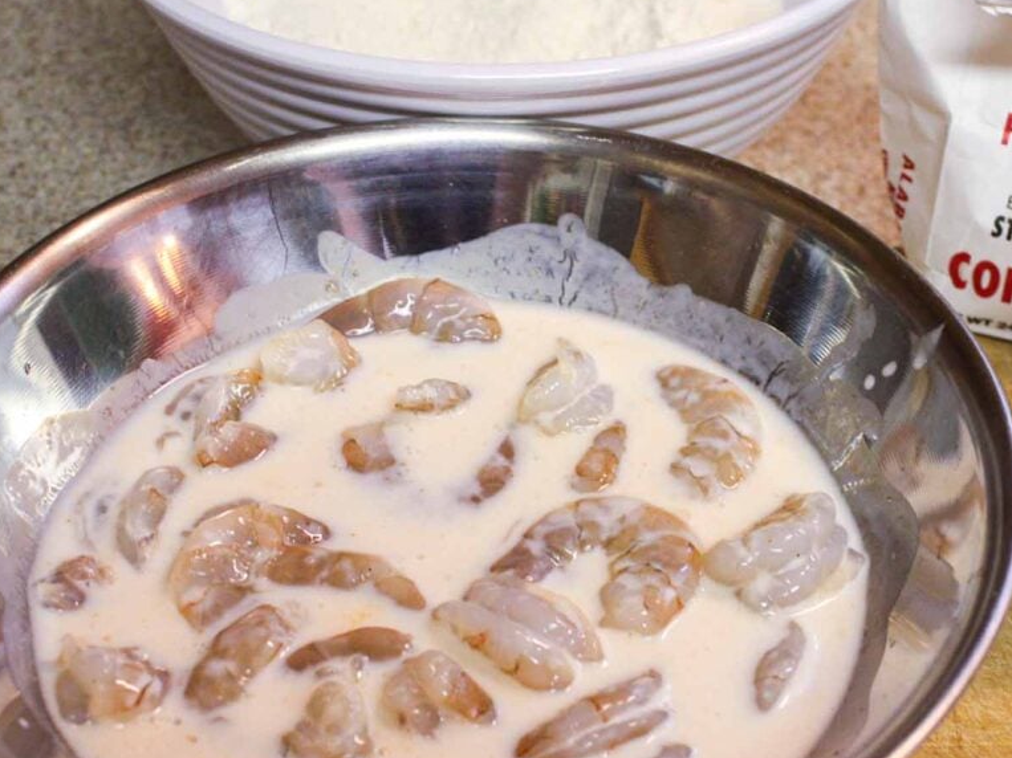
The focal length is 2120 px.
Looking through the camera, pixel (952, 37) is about 594 mm away.
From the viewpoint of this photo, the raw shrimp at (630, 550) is 531 mm away.
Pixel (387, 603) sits 518 mm from the camera.
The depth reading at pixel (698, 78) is 595 mm.
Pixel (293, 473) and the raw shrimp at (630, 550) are 94 mm apart.
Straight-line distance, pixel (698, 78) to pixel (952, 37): 72 mm.
